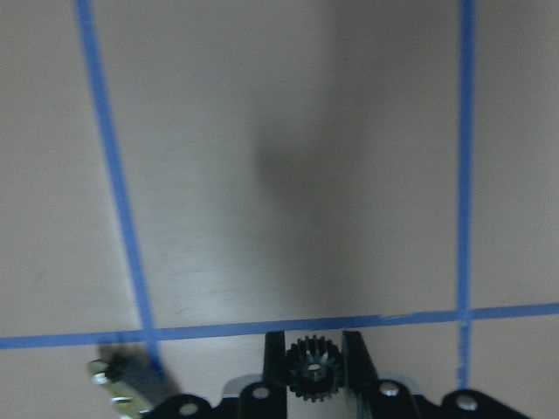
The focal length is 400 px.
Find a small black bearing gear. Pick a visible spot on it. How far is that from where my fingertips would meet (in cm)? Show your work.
Where the fingertips would meet: at (313, 356), depth: about 16.0 cm
Small black bearing gear: at (306, 353), depth: about 14.3 cm
Ahead = object depth - fingertip depth = 14.3 - 16.0 = -1.7 cm
Right of the fingertips: about -0.4 cm
Down from the fingertips: about -0.7 cm
Straight-line distance = sqrt(ahead^2 + right^2 + down^2) = sqrt((-1.7)^2 + (-0.4)^2 + (-0.7)^2) = 1.9 cm
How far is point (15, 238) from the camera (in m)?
0.283
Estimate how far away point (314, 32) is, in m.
0.259
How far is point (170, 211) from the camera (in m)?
0.284
